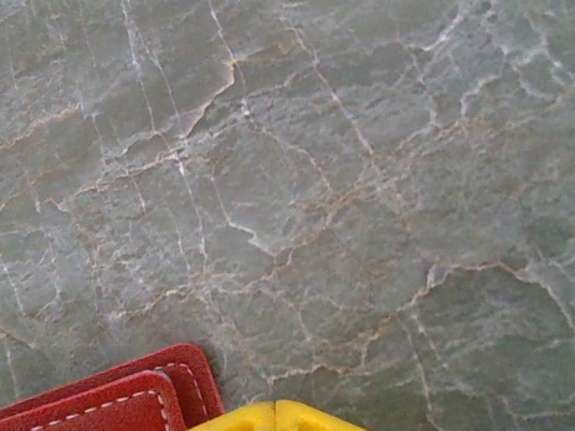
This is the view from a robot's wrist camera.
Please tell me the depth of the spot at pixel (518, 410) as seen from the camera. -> Approximately 3.1in
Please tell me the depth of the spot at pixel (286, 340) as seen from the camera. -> Approximately 3.7in
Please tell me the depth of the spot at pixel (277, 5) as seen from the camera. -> Approximately 4.0in
